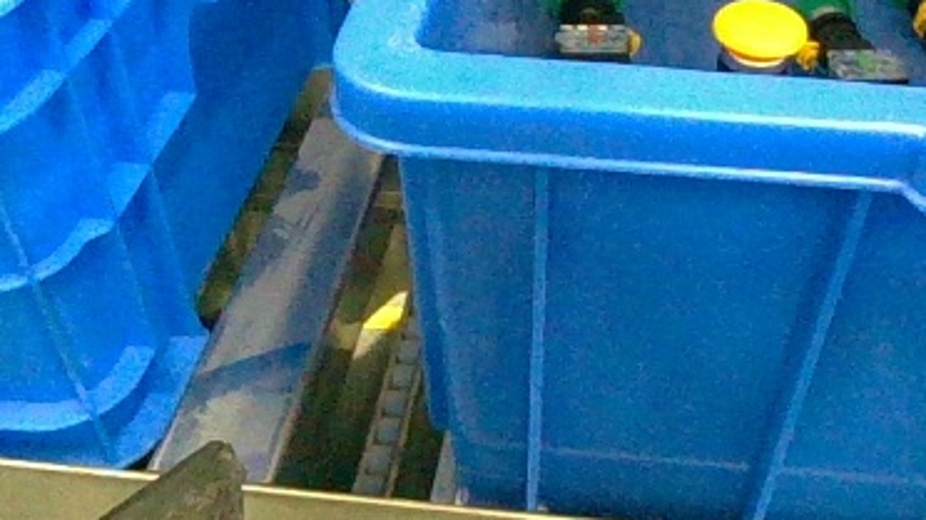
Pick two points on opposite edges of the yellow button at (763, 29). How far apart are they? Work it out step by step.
Real size ≈ 4.1 cm
Endpoints: (713, 29), (805, 29)
Apparent size = 805 − 713 = 92 px
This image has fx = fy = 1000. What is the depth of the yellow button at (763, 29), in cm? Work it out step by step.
Distance = focal length × real size ÷ apparent size = 1000 × 4.1 ÷ 92 = 44.6 cm
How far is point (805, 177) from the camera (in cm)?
18.7
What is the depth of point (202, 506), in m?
0.092
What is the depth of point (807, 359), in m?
0.232
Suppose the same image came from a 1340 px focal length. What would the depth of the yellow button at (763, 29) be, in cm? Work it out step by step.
Distance = focal length × real size ÷ apparent size = 1340 × 4.1 ÷ 92 = 59.7 cm
